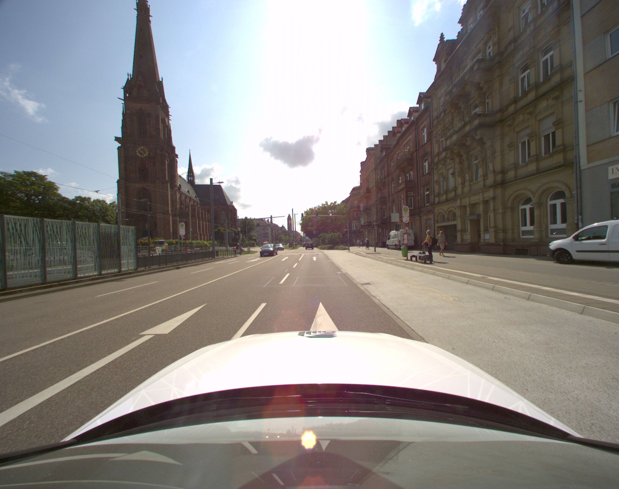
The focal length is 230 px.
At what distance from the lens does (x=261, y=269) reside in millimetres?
13733

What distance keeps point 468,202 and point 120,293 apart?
75.6ft

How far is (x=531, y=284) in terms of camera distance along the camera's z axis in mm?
5965

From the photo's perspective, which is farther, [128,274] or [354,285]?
[128,274]

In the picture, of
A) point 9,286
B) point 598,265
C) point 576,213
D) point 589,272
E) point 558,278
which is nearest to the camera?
point 558,278

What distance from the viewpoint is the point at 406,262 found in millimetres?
13205

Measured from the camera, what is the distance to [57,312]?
571 centimetres

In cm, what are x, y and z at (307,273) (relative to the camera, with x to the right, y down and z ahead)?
(-30, 153, 1167)

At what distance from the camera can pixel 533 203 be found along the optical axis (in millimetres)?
14018

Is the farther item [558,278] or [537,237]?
[537,237]

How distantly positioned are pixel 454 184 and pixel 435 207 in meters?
3.68

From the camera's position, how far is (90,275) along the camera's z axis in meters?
11.3

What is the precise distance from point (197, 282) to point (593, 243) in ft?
52.0

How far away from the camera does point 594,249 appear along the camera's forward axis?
29.9 feet

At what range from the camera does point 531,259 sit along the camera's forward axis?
472 inches

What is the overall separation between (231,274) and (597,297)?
12314 mm

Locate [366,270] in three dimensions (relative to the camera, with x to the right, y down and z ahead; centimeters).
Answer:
(271, 138, 1186)

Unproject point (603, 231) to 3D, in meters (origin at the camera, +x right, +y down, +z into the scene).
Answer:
(10.73, -0.43, 8.59)

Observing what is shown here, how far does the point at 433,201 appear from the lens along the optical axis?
25237mm

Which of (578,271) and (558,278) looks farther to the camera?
(578,271)

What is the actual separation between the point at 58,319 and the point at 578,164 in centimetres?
2061

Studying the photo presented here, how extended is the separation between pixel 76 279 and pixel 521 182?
25.0 metres

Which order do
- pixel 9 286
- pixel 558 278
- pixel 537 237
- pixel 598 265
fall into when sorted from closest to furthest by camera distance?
pixel 558 278, pixel 9 286, pixel 598 265, pixel 537 237
